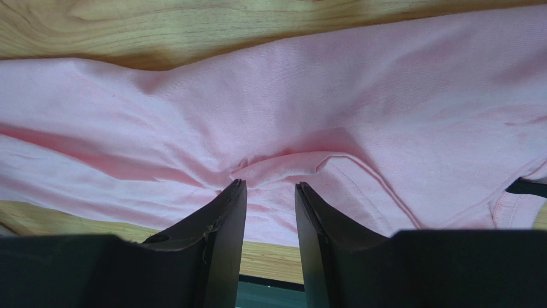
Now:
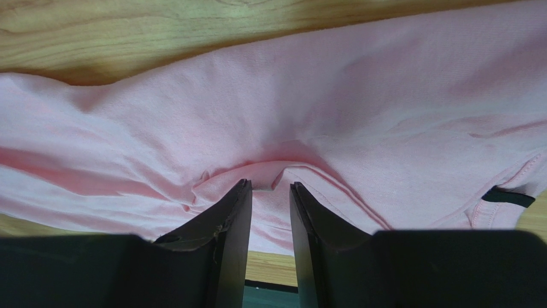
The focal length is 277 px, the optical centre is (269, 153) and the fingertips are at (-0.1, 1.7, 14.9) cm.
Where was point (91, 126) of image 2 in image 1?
[142, 111]
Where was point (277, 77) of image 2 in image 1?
[334, 66]
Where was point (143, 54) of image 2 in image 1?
[205, 43]
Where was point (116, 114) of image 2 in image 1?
[176, 96]
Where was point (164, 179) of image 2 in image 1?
[202, 166]
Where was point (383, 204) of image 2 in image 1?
[412, 194]
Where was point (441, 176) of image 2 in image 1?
[470, 167]
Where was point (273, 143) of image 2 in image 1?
[317, 130]
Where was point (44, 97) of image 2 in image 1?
[104, 81]
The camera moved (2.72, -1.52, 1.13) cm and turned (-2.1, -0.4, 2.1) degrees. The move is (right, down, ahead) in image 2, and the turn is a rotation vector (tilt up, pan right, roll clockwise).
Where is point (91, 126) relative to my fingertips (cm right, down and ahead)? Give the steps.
In image 1: (142, 111)
Lens distortion: small
Without the rotation = (142, 111) rotated by (2.1, 0.4, -2.1) degrees = (142, 105)
Disparity in x = 142 - 91 = 51 px
Pixels from centre = 142 - 269 = -127 px
Depth = (focal length * move right - pixels from centre * move ahead) / disparity = (277 * 2.72 - (-127) * 1.13) / 51 = (753.44 - (-143.51)) / 51 = 896.95 / 51 = 17.6 cm
Right of the camera ≈ -11.5 cm
Down from the camera ≈ -1.7 cm
Offset = (right, down, depth) - fingertips = (-11.5, -1.7, 17.6) - (-0.1, 1.7, 14.9) = (-11.4, -3.4, 2.7) cm
Would closing now pinch that exact spot? no
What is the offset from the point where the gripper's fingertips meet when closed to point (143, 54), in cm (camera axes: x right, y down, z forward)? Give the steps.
In image 1: (205, 43)
Lens distortion: small
Without the rotation = (205, 43) rotated by (2.1, 0.4, -2.1) degrees = (202, 34)
Disparity in x = 202 - 143 = 59 px
Pixels from centre = 202 - 269 = -67 px
Depth = (focal length * move right - pixels from centre * move ahead) / disparity = (277 * 2.72 - (-67) * 1.13) / 59 = (753.44 - (-75.71)) / 59 = 829.15 / 59 = 14.1 cm
Right of the camera = (x - centre x) * depth / focal length = (143 - 269) * 14.1 / 277 = -6.4 cm
Down from the camera = (y - centre y) * depth / focal length = (54 - 153) * 14.1 / 277 = -5.0 cm
Offset = (right, down, depth) - fingertips = (-6.4, -5.0, 14.1) - (-0.1, 1.7, 14.9) = (-6.3, -6.7, -0.8) cm
Would closing now pinch that exact spot? no
